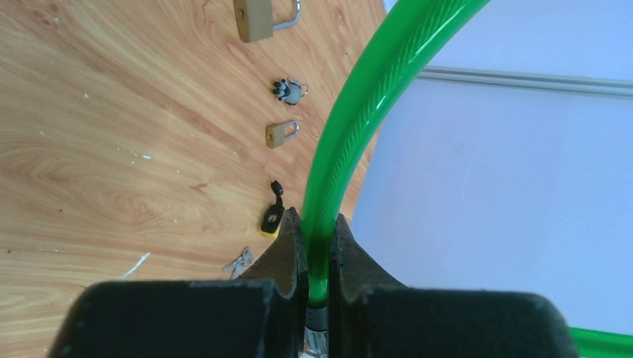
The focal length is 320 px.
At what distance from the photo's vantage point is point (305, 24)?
46.3 cm

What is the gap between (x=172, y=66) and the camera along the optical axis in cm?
29.6

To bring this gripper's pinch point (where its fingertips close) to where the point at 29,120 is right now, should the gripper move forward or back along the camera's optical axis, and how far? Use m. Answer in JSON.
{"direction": "forward", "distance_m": 0.066}

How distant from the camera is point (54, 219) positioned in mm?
241

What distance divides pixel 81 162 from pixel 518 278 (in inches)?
31.49

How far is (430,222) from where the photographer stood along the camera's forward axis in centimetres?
80.6

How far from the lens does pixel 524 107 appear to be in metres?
0.798

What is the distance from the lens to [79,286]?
26.7 cm

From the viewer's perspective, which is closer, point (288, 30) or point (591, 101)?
point (288, 30)

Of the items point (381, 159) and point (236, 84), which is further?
point (381, 159)

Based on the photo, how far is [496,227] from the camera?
74.7cm

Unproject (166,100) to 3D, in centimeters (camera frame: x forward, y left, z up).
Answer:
(29.9, 14.5, 7.6)

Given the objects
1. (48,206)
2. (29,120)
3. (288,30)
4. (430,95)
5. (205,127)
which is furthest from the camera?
(430,95)

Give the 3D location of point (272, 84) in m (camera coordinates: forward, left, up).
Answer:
(0.429, 0.066, 0.130)

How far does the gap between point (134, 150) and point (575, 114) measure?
2.955 feet

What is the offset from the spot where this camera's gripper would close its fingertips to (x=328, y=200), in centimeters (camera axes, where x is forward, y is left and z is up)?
(-5.0, -0.3, 1.2)

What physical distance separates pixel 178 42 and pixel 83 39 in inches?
3.16

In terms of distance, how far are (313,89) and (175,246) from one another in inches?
12.44

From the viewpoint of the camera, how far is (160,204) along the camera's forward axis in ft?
1.049

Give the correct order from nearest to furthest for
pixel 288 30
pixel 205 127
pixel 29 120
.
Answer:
pixel 29 120
pixel 205 127
pixel 288 30

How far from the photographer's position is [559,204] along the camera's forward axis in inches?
28.04

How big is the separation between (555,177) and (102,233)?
854 millimetres

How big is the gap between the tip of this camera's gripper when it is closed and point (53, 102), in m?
0.215

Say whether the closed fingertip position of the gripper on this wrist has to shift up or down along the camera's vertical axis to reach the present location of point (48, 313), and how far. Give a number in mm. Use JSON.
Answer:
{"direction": "down", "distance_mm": 87}

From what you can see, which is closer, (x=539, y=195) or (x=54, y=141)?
(x=54, y=141)

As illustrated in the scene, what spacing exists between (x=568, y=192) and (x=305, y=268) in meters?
0.835

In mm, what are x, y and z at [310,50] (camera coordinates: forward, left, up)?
(490, 18, 201)
